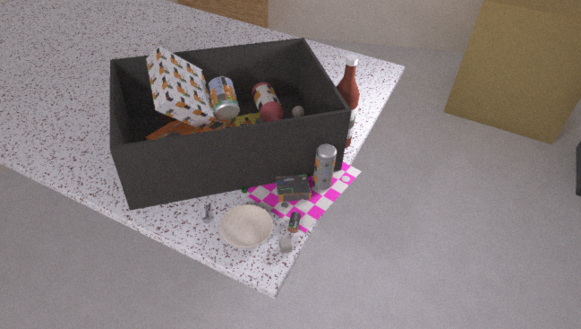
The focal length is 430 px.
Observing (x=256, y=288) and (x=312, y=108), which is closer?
(x=256, y=288)

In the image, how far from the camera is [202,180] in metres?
1.138

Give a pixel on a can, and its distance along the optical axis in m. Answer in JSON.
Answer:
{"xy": [324, 167], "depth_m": 1.149}

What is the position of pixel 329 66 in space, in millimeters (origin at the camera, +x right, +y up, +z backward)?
(155, 383, -1684)

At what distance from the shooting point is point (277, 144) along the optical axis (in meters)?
1.127

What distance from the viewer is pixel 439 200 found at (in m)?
2.280

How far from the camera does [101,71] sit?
159.5 cm

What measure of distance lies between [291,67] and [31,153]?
84.6 centimetres

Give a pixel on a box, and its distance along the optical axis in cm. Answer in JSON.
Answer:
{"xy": [293, 187], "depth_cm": 118.2}

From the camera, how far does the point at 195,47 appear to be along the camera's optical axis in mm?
1743

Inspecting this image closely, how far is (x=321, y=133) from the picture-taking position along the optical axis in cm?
114.6

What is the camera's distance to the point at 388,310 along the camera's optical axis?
72.00 inches

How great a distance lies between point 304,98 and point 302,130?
372 millimetres

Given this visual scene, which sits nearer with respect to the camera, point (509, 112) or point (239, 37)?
point (239, 37)

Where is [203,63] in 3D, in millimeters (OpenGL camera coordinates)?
(-272, 317, -1336)

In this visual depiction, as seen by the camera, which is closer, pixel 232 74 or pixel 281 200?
pixel 281 200

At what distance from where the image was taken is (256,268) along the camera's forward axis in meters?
1.032

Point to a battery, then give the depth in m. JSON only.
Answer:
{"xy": [294, 222], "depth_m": 1.099}

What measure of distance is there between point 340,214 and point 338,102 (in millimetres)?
1100

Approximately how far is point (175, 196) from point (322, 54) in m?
0.915

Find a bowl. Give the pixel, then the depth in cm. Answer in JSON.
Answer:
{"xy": [246, 226], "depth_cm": 111.3}
